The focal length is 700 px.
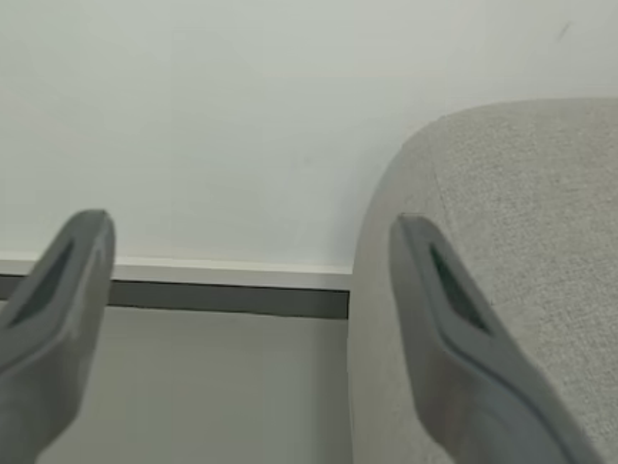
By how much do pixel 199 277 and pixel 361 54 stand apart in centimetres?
31.2

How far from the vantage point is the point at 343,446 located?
0.68 metres

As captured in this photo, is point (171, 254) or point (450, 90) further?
point (171, 254)

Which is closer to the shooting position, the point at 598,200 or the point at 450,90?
the point at 598,200

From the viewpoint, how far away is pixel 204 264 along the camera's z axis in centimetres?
78.7

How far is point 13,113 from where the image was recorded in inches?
27.18

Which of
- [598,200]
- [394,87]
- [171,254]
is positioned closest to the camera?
[598,200]

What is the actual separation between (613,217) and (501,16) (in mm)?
316

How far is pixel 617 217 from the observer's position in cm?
36.9

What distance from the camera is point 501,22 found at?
62.8 cm

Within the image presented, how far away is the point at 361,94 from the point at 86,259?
599 millimetres

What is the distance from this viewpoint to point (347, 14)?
2.057 feet

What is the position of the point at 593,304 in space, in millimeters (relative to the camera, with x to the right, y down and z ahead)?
(127, 32, 324)

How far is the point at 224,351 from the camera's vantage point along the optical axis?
77.8 centimetres

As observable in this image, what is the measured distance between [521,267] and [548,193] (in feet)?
0.20

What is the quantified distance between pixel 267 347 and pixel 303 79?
305mm

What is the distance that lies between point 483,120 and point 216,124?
29.3cm

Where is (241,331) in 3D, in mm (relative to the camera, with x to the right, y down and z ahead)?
(-79, 114, 801)

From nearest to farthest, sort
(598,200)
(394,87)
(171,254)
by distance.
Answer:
1. (598,200)
2. (394,87)
3. (171,254)

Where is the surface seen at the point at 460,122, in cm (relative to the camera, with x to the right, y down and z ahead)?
(10.9, -8.1, 51.2)

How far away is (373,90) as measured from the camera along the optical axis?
0.67 meters

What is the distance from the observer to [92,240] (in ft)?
0.31

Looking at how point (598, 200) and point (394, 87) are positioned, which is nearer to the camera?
point (598, 200)
